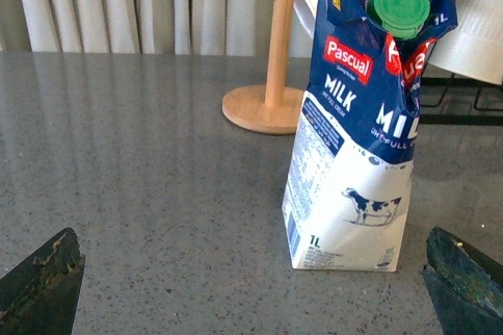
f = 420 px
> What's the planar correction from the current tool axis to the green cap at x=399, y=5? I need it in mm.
92 right and 25 up
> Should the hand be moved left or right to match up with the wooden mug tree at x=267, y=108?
right
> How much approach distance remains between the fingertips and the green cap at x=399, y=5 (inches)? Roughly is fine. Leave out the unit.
6
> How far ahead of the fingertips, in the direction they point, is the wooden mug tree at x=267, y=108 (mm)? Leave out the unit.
387
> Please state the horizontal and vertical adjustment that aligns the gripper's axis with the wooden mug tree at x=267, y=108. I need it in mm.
63 right and 145 down
